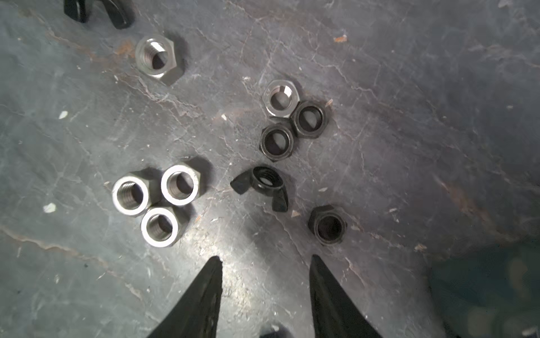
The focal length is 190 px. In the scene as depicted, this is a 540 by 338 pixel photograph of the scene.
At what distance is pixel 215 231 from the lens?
129 mm

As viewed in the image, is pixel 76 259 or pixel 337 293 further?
pixel 76 259

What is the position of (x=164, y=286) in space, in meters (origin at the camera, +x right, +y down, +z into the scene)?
(-0.069, 0.078, 0.130)

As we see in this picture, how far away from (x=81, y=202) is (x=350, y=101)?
0.191 m

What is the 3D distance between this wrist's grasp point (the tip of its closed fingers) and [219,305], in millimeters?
27

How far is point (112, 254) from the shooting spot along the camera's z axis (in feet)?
0.423

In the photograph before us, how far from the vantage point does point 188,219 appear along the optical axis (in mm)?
128

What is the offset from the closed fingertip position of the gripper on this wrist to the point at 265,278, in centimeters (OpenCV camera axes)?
(-0.1, 2.3, 3.5)

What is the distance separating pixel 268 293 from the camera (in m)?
0.130

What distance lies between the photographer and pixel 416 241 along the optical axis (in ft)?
0.423

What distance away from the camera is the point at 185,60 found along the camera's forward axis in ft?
0.409

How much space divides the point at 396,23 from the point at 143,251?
8.70 inches

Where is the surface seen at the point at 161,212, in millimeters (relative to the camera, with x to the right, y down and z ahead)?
(-64, 28, 115)

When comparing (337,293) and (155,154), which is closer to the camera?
(337,293)

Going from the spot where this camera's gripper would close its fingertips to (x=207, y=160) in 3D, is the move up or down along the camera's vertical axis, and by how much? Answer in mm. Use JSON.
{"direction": "up", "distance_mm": 53}

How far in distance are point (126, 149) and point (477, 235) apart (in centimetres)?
24.3

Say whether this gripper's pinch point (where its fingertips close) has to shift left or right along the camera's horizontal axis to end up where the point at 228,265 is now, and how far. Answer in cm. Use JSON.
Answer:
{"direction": "left", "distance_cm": 2.6}

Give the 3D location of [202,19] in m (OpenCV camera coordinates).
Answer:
(-0.041, -0.088, 0.124)

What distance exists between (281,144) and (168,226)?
3.62 inches

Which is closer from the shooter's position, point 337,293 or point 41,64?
point 337,293

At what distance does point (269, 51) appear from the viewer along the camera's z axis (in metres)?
0.124

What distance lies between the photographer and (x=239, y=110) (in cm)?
12.6

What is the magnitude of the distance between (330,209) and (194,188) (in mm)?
85

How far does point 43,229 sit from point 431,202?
10.39 inches

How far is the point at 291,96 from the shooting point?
4.56 inches
